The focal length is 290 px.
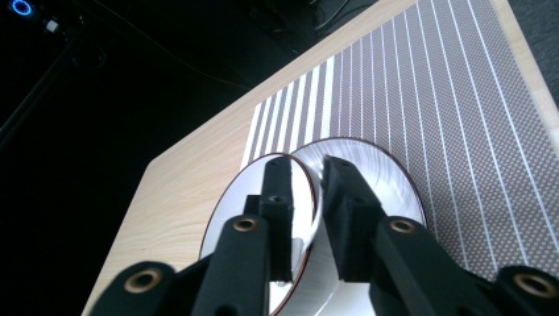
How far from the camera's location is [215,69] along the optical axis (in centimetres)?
154.7

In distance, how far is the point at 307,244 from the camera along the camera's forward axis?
12.7 centimetres

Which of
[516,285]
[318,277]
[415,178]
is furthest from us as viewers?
[415,178]

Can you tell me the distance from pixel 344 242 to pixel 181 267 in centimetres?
36.4

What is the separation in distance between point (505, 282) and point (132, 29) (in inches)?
62.63

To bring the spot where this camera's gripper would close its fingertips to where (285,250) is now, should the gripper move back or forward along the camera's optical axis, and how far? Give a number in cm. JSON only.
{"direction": "back", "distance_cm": 3.7}

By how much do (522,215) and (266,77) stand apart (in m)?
1.594

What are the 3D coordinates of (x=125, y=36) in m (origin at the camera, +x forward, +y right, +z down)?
(1.315, -0.707, -0.563)

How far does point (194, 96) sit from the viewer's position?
5.311ft

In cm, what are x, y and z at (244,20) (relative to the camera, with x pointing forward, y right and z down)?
(143.5, -17.3, -69.1)

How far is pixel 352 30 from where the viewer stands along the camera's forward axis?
0.349 m

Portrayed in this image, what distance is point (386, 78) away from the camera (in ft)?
0.876

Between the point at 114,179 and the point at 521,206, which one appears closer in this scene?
the point at 521,206

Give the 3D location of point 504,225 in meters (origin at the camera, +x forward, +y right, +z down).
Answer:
(0.151, 0.120, 0.036)

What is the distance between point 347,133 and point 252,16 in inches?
58.81

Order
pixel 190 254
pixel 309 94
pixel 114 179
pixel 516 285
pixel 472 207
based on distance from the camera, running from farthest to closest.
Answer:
pixel 114 179 → pixel 190 254 → pixel 309 94 → pixel 472 207 → pixel 516 285

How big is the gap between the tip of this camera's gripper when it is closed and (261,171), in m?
0.104

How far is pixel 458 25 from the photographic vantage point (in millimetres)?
235

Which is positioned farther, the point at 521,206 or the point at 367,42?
the point at 367,42

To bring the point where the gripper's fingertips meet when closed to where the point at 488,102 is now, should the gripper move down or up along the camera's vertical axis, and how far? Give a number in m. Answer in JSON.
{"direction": "up", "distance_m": 0.043}

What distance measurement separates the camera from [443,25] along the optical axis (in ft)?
0.807

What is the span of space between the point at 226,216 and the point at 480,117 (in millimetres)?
193

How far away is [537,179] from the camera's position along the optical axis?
0.150 m

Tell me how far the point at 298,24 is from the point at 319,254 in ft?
5.915

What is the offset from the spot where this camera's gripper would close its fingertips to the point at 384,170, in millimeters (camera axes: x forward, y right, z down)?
(83, 63, 2)

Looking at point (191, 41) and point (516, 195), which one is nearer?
point (516, 195)

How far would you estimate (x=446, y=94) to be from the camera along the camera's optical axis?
0.213 m
